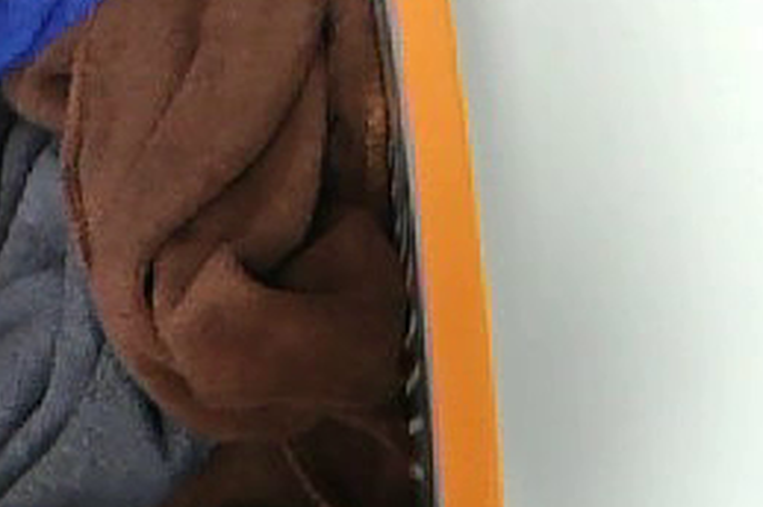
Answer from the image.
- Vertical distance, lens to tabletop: 42.0cm
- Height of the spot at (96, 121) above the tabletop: 6.8cm
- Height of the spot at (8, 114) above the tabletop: 4.1cm
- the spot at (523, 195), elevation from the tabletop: 0.0cm
